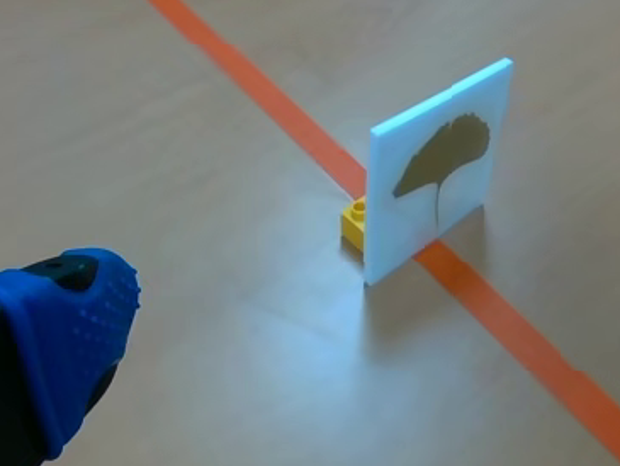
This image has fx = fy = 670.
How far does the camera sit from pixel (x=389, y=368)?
12.5 inches from the camera.
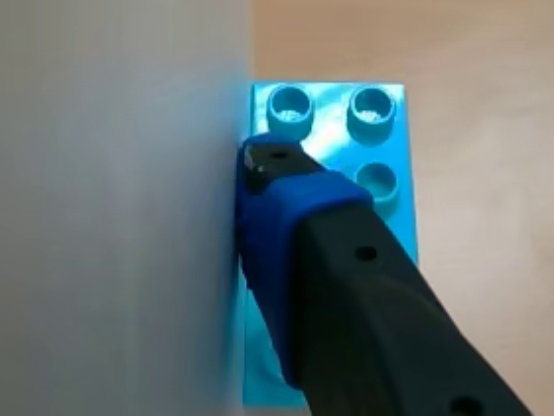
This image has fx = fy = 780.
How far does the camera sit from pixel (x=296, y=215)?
3.4 inches from the camera.
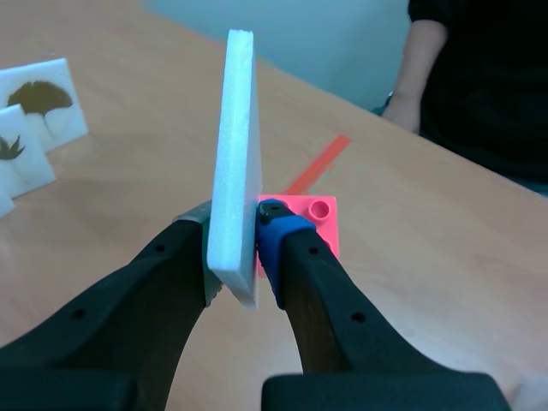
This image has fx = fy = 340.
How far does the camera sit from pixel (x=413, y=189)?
18.4 inches from the camera.
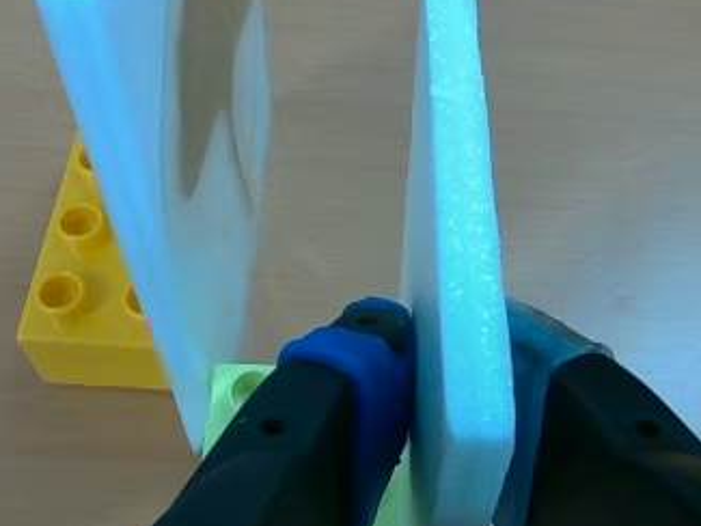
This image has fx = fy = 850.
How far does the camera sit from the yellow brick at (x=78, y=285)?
6.2 inches from the camera.
